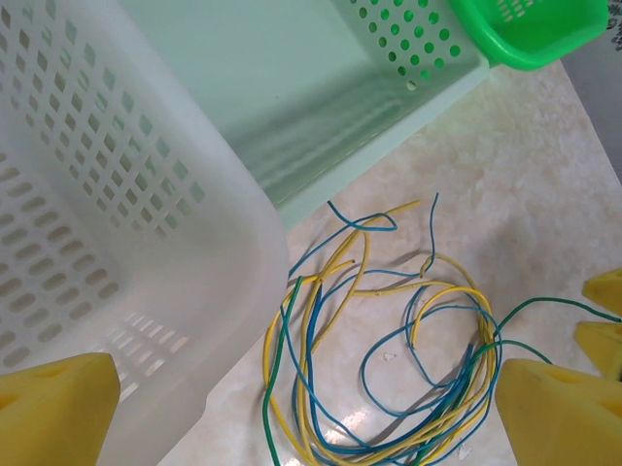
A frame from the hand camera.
required lateral move for the white basket at 143,252: left
end effector approach distance the white basket at 143,252 (millimetres): 102
